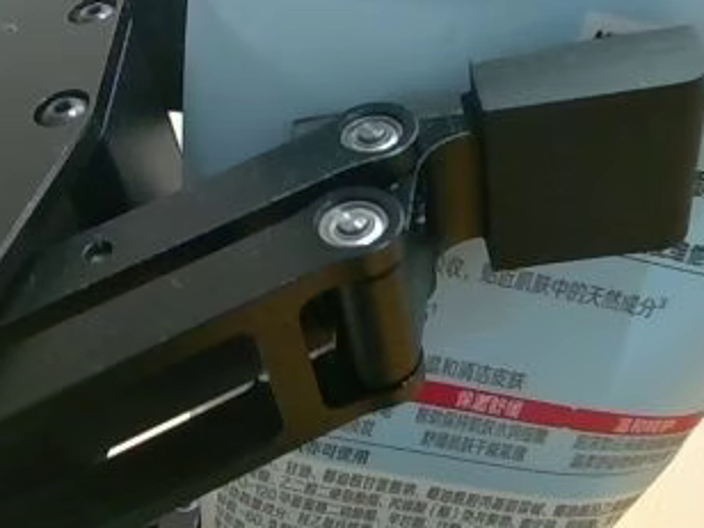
lens-to-point at <21, 30> distance: 3.3 inches.
the point at <620, 168> observed depth: 3.0 inches.
the point at <636, 238> range from camera: 3.2 inches.
the point at <195, 284> camera depth: 2.7 inches.
the point at <28, 305> camera range: 2.5 inches.
estimated depth of the point at <129, 186>: 3.1 inches.
the point at <236, 460> distance to camera: 2.9 inches.
